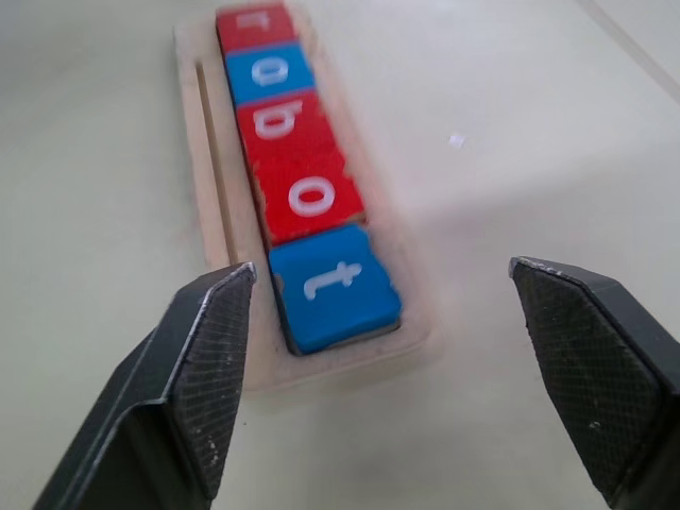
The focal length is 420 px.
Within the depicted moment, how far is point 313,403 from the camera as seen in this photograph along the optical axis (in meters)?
0.105

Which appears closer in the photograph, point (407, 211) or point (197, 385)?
point (197, 385)

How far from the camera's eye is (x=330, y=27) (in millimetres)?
187

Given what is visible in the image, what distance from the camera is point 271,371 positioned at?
11.0cm

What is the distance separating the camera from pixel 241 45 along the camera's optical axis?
0.171m

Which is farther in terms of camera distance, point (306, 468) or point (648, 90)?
point (648, 90)

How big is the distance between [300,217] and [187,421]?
0.248 feet

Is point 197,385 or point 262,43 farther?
point 262,43

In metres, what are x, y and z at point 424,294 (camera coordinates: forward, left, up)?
(0.121, -0.026, -0.012)

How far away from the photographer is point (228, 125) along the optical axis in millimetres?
158

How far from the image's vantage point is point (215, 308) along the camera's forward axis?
0.242 ft

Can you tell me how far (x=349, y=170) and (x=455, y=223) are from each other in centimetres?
3.8

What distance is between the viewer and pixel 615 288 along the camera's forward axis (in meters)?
0.071

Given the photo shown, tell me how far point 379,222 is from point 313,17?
116 millimetres

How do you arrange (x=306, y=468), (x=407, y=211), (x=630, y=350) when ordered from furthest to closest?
1. (x=407, y=211)
2. (x=306, y=468)
3. (x=630, y=350)

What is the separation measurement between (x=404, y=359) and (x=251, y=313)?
4.4 centimetres

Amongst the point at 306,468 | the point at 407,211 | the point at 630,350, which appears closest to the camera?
the point at 630,350

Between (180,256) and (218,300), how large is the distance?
0.192ft

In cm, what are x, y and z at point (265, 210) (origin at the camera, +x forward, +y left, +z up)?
(12.8, 2.1, 1.3)

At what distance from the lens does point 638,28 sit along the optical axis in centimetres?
18.4

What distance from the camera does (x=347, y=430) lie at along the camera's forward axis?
0.102 meters

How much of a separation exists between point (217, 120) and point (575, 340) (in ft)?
0.456

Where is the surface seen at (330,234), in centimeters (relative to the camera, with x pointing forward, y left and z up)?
(12.3, 0.1, 0.6)
